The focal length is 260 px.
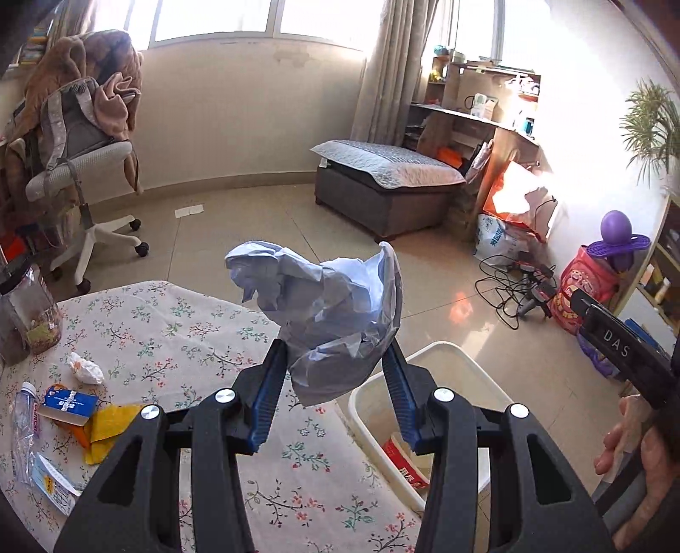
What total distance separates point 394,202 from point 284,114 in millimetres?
1021

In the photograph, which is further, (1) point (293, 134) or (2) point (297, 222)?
(1) point (293, 134)

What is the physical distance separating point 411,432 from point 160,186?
1855 mm

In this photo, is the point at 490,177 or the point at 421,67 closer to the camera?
the point at 490,177

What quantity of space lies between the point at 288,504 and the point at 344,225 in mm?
1207

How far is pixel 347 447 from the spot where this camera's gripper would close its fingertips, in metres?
0.187

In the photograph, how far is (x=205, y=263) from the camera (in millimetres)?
921

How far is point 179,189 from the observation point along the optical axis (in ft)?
4.647

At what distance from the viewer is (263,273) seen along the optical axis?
9.7 cm

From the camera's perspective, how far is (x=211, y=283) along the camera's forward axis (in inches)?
33.04

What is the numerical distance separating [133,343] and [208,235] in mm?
873

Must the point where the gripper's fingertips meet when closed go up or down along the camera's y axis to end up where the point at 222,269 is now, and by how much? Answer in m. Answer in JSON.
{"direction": "up", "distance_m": 0.079}

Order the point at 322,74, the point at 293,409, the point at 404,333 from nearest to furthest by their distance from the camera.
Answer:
the point at 293,409, the point at 404,333, the point at 322,74

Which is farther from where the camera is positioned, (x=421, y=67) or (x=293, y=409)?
(x=421, y=67)

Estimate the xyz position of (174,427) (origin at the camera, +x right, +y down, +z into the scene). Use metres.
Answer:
(-0.050, 0.045, 0.060)

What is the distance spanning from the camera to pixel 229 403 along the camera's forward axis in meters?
0.068

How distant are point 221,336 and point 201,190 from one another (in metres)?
1.502

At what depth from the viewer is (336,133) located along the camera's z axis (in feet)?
5.379

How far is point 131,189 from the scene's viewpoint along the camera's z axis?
126.1 cm

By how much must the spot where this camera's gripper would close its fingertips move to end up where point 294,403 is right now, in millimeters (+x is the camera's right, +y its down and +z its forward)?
(-47, 107, 151)

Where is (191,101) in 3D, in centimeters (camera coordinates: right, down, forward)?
(-86.8, -108.6, 112.7)

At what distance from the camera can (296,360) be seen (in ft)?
0.353

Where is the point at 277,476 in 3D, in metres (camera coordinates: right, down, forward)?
(-0.060, 0.202, 0.212)

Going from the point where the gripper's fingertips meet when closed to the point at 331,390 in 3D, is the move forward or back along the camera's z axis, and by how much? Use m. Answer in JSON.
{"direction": "back", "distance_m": 0.020}

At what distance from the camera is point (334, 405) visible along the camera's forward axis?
30.0 centimetres

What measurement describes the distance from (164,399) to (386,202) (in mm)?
1026

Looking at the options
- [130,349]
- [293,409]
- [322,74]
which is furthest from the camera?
[322,74]
